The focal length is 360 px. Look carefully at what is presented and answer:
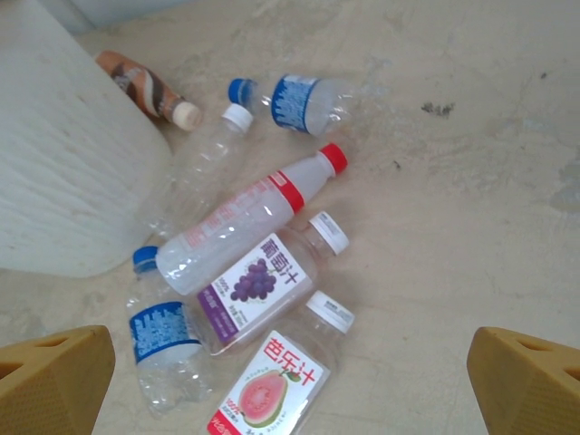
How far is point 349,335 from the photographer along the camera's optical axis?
1.028 feet

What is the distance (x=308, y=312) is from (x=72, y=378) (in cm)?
26.0

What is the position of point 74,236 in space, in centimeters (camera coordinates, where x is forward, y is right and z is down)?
(33.1, -19.9, 1.9)

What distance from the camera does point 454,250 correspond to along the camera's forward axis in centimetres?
31.2

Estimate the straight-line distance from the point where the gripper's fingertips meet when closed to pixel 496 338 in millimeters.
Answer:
49

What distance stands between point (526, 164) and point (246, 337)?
29.3 cm

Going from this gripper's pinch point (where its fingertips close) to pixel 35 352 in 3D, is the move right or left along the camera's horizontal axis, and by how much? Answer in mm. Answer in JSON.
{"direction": "left", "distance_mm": 54}

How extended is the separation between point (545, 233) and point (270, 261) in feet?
0.76

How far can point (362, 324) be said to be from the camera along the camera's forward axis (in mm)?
313

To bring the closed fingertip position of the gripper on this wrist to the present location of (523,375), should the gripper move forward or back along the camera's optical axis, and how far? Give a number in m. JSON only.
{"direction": "back", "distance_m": 0.021}

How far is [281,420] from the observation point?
0.26 m

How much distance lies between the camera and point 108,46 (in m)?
0.57

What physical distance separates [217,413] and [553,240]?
306 mm

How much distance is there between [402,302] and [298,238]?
106 mm

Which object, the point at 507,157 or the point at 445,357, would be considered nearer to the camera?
the point at 445,357

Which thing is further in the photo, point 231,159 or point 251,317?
point 231,159

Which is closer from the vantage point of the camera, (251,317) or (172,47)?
(251,317)

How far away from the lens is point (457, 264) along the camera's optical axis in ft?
1.01

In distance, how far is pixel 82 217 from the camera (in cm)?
32.3

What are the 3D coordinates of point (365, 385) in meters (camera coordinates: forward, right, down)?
(0.296, 0.065, 0.142)

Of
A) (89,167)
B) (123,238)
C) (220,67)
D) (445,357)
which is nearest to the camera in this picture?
(445,357)

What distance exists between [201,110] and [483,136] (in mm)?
328

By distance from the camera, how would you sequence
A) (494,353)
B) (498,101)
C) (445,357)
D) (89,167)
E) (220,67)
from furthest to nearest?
(220,67)
(498,101)
(89,167)
(445,357)
(494,353)

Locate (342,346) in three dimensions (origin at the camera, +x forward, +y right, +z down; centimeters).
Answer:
(31.2, 4.7, 11.5)

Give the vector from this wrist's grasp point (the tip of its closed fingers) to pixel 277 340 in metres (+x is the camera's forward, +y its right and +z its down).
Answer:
(0.190, -0.009, 0.066)

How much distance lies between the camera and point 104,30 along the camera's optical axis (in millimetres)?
592

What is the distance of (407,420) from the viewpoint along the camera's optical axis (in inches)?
10.98
